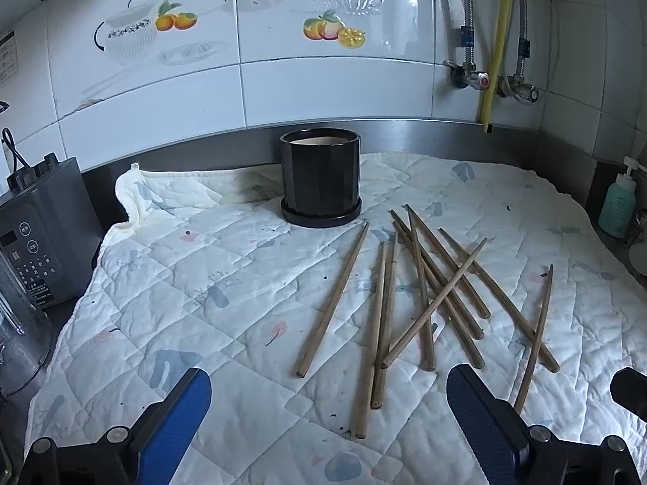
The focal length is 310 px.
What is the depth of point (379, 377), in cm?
22.1
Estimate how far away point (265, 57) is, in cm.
37.5
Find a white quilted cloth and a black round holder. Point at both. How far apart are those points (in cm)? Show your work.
White quilted cloth: pixel (206, 279), depth ≈ 31.9 cm
Black round holder: pixel (320, 159), depth ≈ 34.8 cm
Gap across the image ≈ 18.9 cm
Depth gap = 34.8 − 31.9 = 2.9 cm
Distance = √(gap across the image² + depth gap²) = √(18.9² + 2.9²) = 19.1 cm
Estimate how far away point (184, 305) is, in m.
0.29
